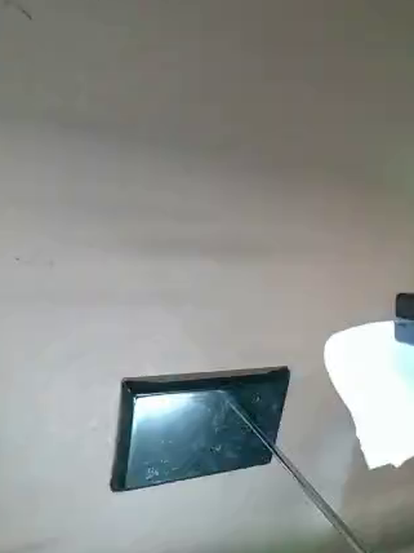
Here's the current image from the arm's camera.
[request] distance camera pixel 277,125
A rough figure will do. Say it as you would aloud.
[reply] Fifty-one centimetres
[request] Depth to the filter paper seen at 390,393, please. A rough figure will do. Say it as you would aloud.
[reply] Seventeen centimetres
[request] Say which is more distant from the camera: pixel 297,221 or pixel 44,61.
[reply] Pixel 297,221
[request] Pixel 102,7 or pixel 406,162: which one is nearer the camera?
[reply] Pixel 102,7
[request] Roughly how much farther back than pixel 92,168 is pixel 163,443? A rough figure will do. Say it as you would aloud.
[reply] Ten centimetres
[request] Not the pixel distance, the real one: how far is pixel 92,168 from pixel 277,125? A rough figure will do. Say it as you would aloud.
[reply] Nineteen centimetres
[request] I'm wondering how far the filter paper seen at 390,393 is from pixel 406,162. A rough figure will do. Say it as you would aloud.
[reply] Fifty centimetres
